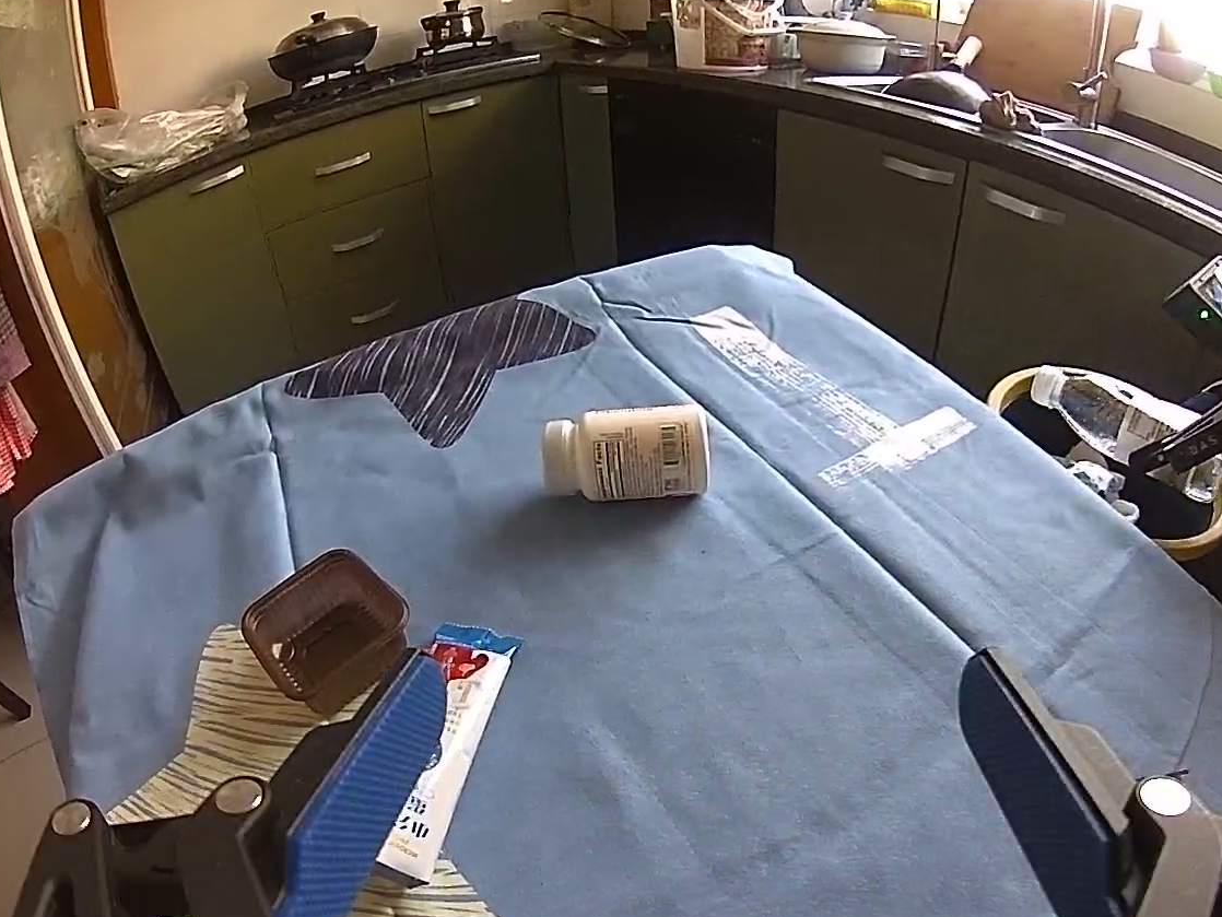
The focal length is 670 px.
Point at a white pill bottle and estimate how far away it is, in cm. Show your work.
Location: (625, 455)
Edge pixels: (542, 460), (708, 449)
Span in pixels = √((708 - 542)² + (460 - 449)²) = 166 px
Real span ≈ 8.4 cm
Distance from the camera = focal length · real span / span in pixels = 670 · 8.4 / 166 = 33.9 cm
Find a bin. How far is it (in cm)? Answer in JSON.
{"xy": [1008, 389], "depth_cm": 52.6}
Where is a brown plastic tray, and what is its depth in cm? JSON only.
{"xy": [325, 630], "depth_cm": 28.9}
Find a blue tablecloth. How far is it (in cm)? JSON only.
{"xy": [762, 591], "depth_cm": 31.4}
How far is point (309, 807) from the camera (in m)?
0.07
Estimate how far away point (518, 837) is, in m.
0.22
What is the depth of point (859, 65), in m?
1.19
